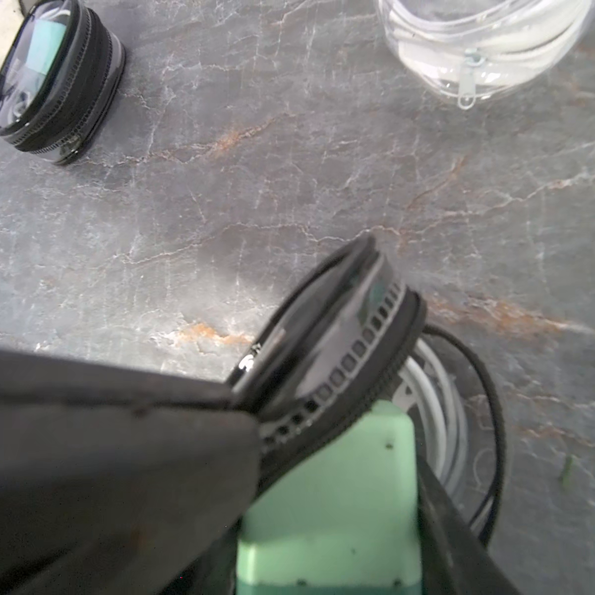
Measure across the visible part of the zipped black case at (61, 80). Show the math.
Real span ≈ 8.1 cm
Edges: (6, 57), (112, 102)
Span in the image = √((112 - 6)² + (102 - 57)²) = 115 px
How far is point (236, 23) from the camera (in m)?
0.207
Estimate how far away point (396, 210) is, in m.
0.144
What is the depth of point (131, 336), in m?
0.186
